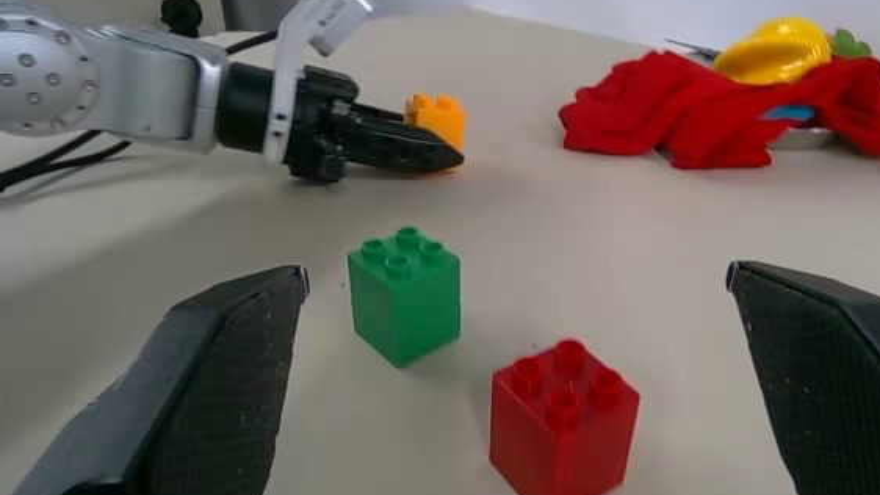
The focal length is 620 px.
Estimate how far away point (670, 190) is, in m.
0.391
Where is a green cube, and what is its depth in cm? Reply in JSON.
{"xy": [407, 293], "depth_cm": 22.5}
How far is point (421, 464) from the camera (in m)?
0.197
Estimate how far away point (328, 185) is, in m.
0.388
